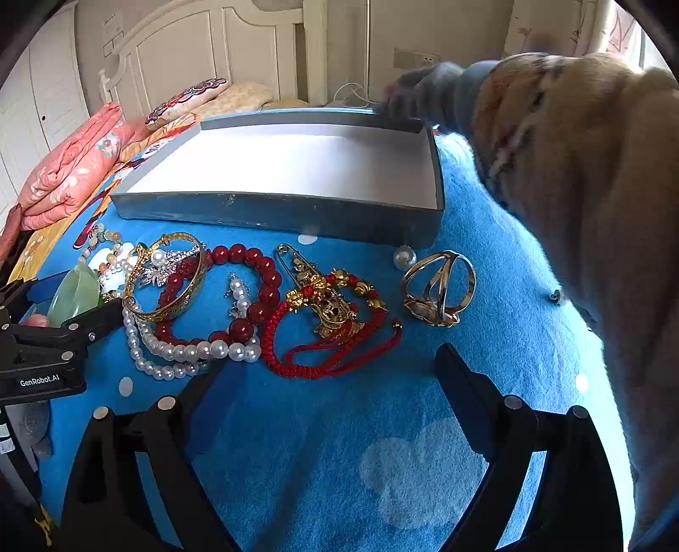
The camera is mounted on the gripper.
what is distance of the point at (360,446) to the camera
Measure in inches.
3.7 in
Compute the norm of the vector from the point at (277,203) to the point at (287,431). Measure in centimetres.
12.3 cm
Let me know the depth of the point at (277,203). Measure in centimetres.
14.8 cm
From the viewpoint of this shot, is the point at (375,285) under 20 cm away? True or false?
True
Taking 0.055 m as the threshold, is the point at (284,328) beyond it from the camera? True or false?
True
